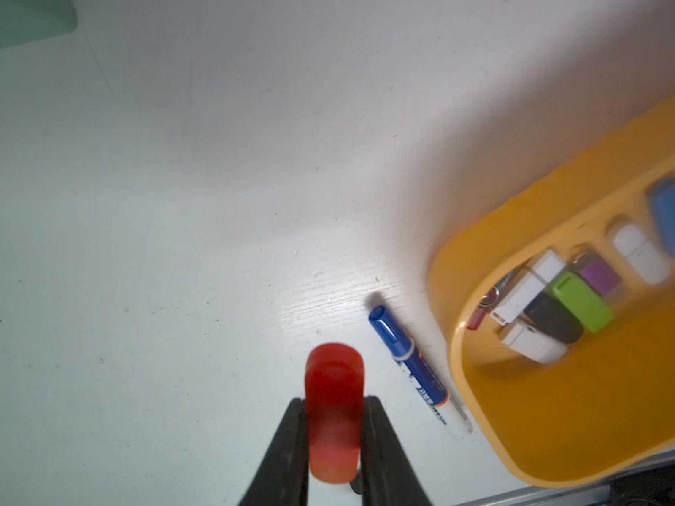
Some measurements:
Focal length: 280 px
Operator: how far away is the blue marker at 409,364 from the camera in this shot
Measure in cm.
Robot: approx. 19.4 centimeters
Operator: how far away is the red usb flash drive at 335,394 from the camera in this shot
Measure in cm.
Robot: approx. 8.2 centimeters
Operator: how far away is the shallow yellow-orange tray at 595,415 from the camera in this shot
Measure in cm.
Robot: approx. 18.6 centimeters
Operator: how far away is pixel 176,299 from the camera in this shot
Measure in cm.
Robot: approx. 18.8 centimeters
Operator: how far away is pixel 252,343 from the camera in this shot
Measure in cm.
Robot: approx. 20.3 centimeters
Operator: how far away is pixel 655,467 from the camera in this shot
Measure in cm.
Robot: approx. 27.8 centimeters
